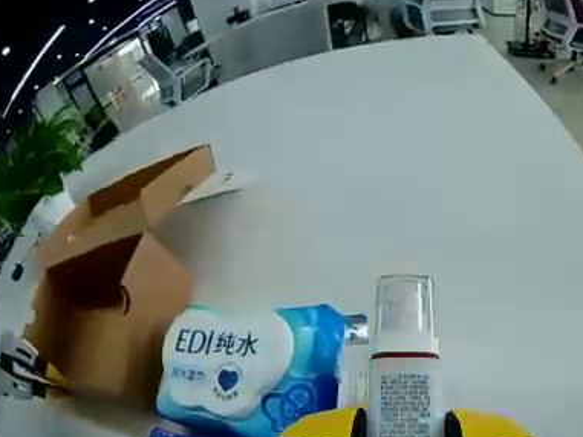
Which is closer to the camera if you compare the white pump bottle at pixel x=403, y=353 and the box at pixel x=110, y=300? white pump bottle
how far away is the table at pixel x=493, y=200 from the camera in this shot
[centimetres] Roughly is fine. 26
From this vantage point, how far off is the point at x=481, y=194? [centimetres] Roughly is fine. 27
